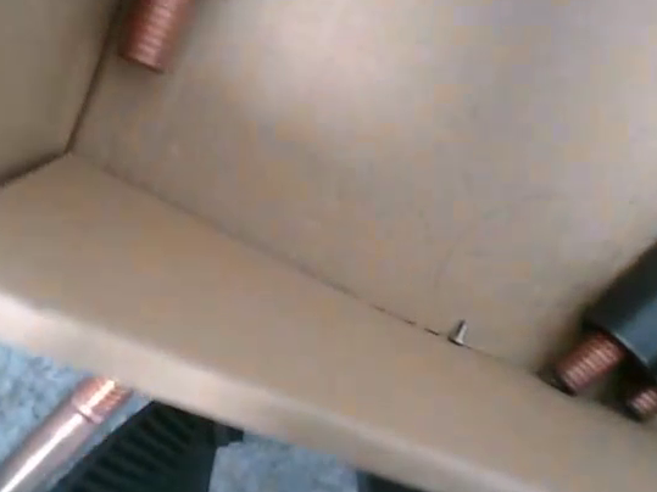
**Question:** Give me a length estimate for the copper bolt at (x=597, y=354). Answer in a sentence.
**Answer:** It measures roughly 1.5 centimetres.

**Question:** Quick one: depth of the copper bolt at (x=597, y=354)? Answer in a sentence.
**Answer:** That's 11.9 centimetres.

